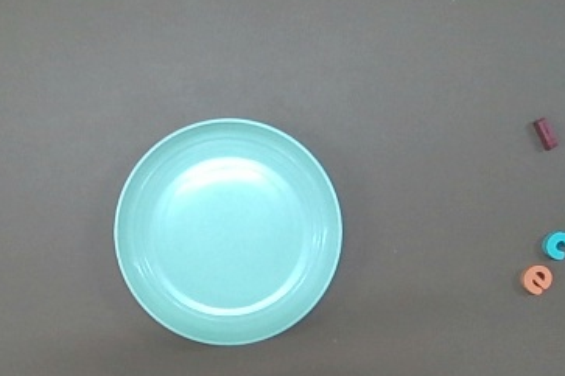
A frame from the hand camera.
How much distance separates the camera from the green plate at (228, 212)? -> about 53.8 cm
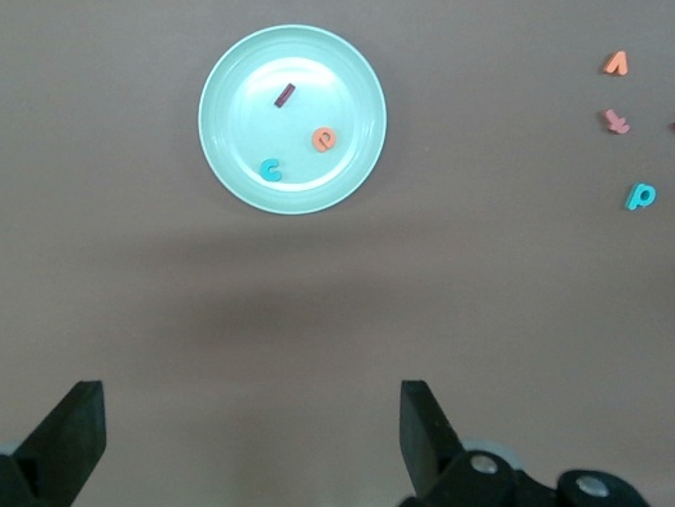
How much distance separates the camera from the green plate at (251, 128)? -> about 54.3 cm
